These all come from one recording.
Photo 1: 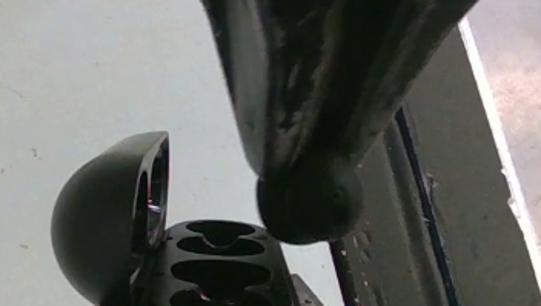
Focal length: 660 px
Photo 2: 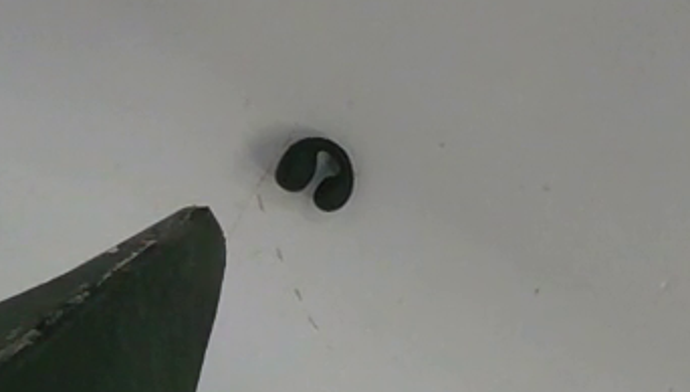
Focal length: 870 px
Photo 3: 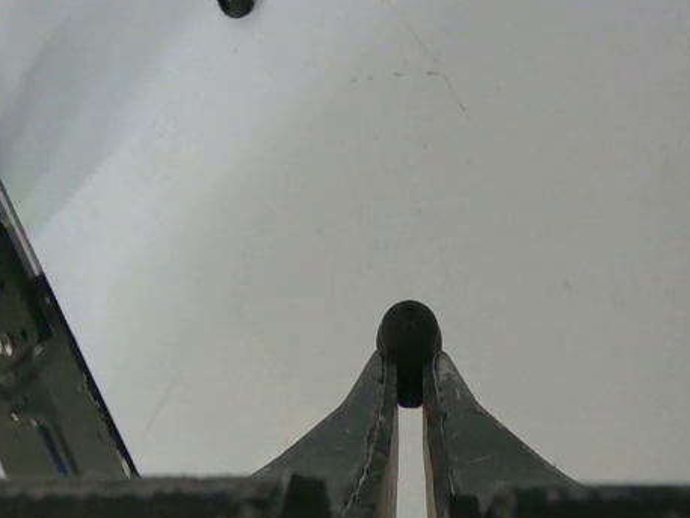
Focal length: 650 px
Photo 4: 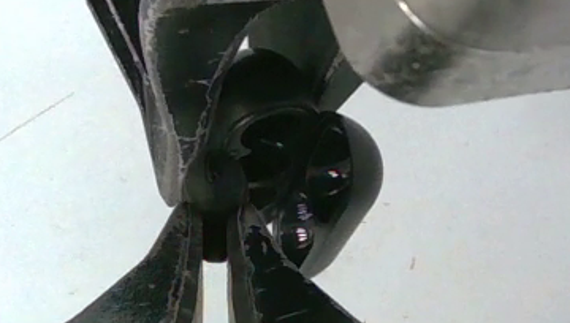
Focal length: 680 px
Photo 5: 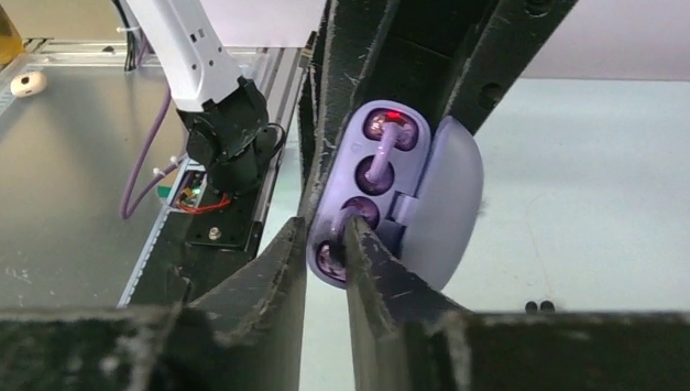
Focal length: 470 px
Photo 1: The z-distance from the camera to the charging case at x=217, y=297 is 10.4 centimeters.
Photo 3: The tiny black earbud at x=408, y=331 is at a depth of 13.9 centimeters.
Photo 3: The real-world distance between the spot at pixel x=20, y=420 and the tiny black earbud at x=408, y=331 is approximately 44.0 centimeters.
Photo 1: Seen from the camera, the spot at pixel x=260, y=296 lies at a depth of 10.4 centimeters.
